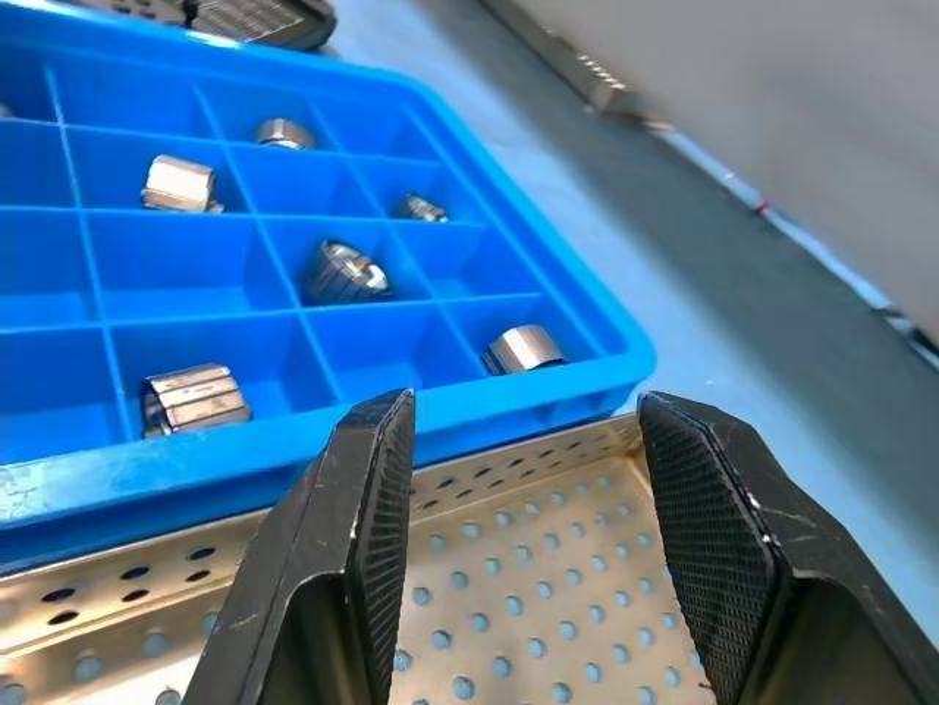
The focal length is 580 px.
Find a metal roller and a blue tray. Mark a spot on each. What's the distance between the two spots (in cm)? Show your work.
Metal roller: at (341, 275), depth ≈ 22.6 cm
Blue tray: at (125, 87), depth ≈ 23.6 cm
Offset in the image plane ≈ 12.2 cm
Depth offset = 23.6 - 22.6 = 1.0 cm
Distance = √(offset in the image plane² + depth offset²) = √(12.2² + 1.0²) = 12.2 cm
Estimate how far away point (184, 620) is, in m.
0.154
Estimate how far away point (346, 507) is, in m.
0.064
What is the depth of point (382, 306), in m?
0.210
